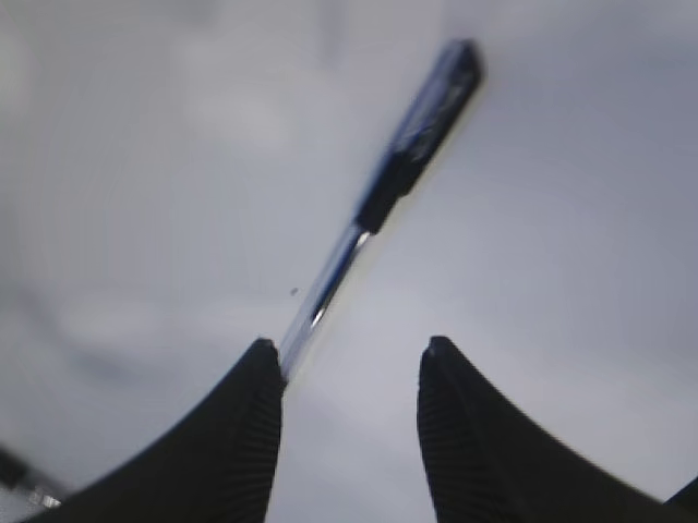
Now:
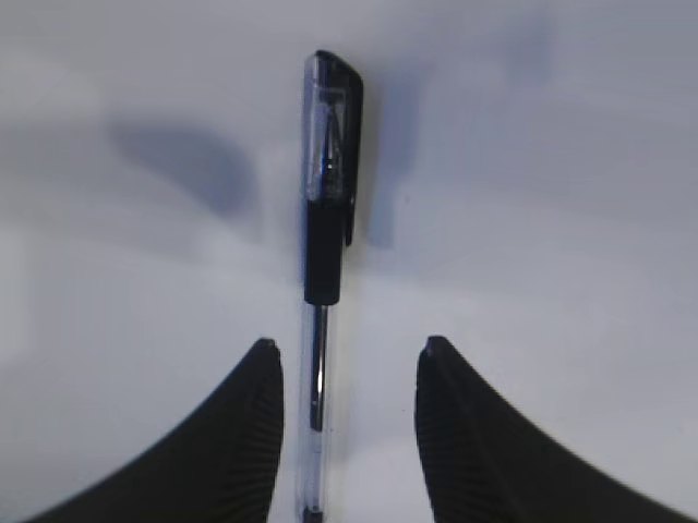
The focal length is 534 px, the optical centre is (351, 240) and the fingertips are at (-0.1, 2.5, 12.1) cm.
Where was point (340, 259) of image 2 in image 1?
[394, 204]
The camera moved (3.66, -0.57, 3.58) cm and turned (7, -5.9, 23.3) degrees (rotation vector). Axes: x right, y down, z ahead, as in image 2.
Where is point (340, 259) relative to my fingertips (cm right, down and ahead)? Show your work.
In image 1: (394, 204)
Lens distortion: small
Without the rotation = (394, 204) rotated by (-7, 5.9, -23.3) degrees = (443, 242)
Disparity in x = 443 - 340 = 103 px
Pixels from centre = 443 - 351 = 92 px
Depth = (focal length * move right - pixels from centre * move ahead) / disparity = (534 * 3.66 - 92 * 3.58) / 103 = (1954.44 - 329.36) / 103 = 1625.08 / 103 = 15.8 cm
Right of the camera = (x - centre x) * depth / focal length = (340 - 351) * 15.8 / 534 = -0.3 cm
Down from the camera = (y - centre y) * depth / focal length = (259 - 240) * 15.8 / 534 = 0.6 cm
From the fingertips = (right, down, depth) - fingertips = (-0.3, 0.6, 15.8) - (-0.1, 2.5, 12.1) = (-0.2, -1.9, 3.7) cm
Between the fingers? no
